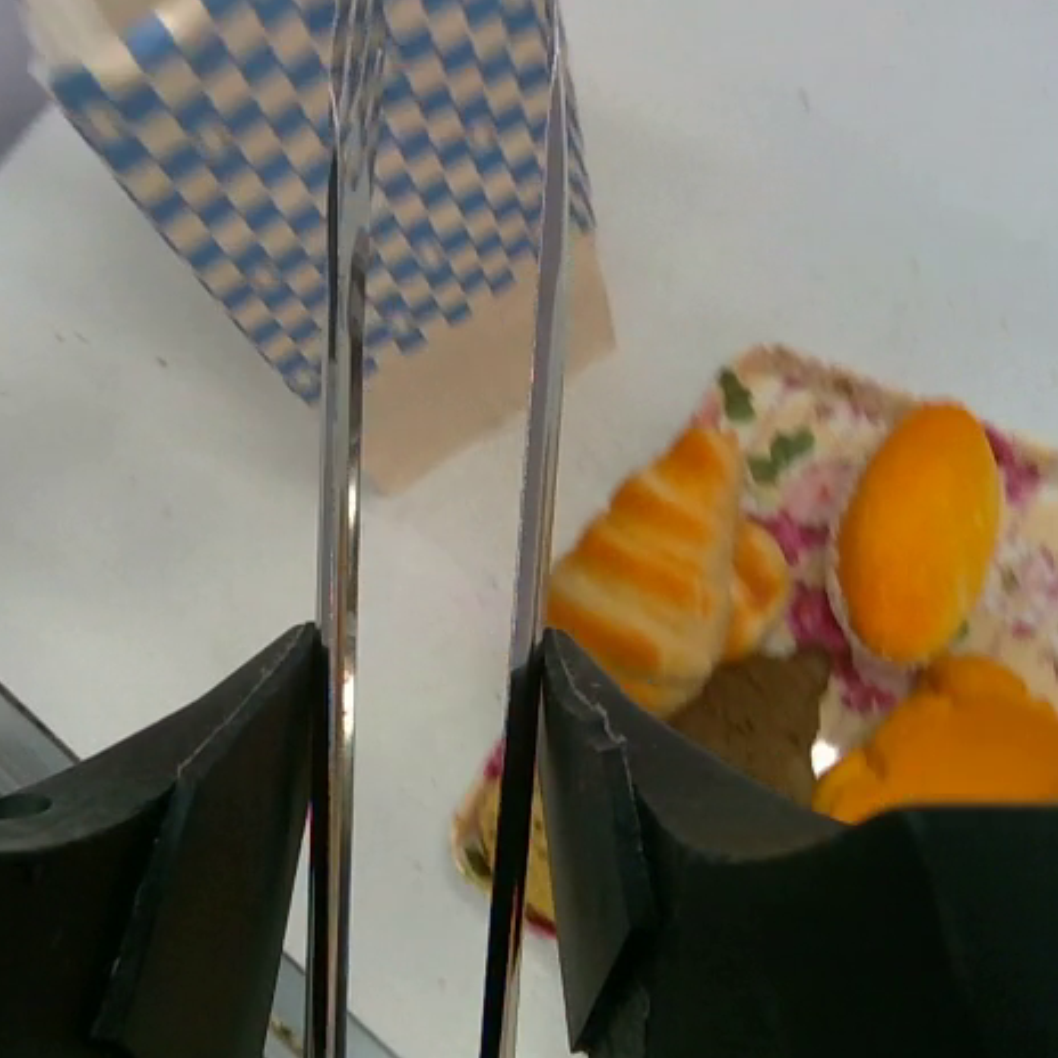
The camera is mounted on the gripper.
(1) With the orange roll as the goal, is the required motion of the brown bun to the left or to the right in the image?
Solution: right
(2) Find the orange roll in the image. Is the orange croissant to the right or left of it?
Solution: left
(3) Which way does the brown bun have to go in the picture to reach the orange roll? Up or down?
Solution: up
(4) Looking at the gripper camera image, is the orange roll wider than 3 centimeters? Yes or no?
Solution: Yes.
